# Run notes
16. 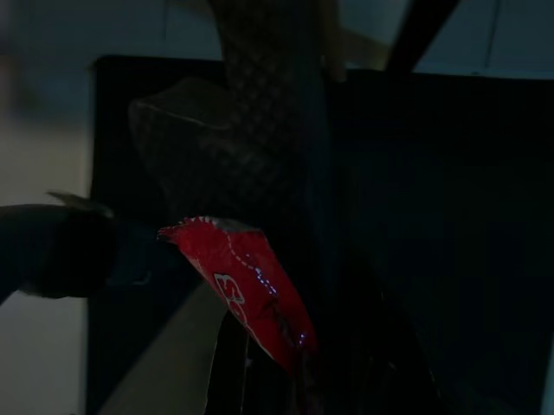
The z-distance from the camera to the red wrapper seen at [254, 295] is 58 millimetres.
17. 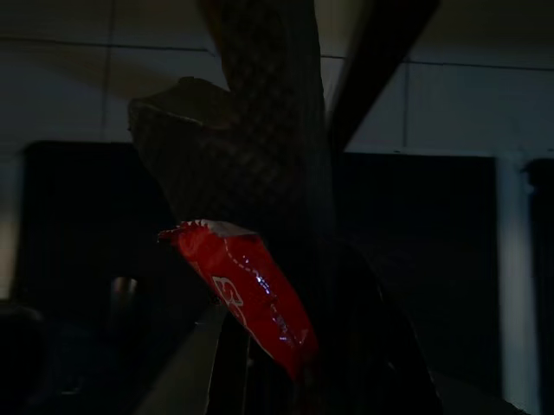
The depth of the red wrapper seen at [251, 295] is 57 millimetres.
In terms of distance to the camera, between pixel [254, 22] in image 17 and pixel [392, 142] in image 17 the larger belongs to pixel [392, 142] in image 17.
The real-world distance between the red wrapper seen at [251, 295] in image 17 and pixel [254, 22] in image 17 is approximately 49 millimetres.
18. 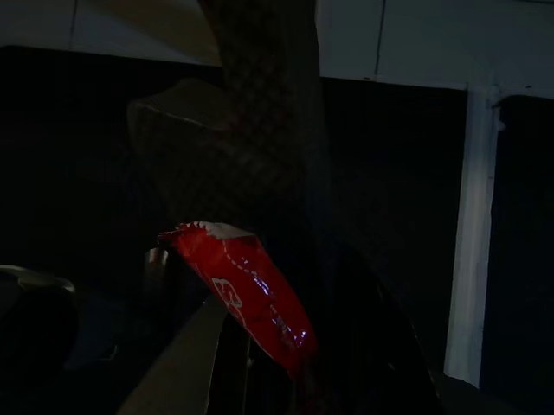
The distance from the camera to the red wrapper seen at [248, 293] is 59 millimetres.
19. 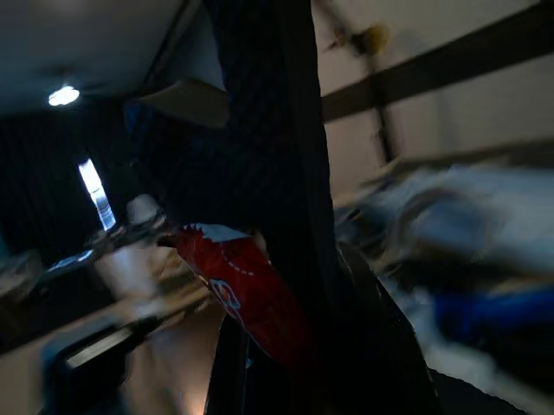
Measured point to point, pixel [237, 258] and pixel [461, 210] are 250 millimetres apart.
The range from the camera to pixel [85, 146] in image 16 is 699 millimetres.
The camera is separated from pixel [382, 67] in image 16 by 576 millimetres.
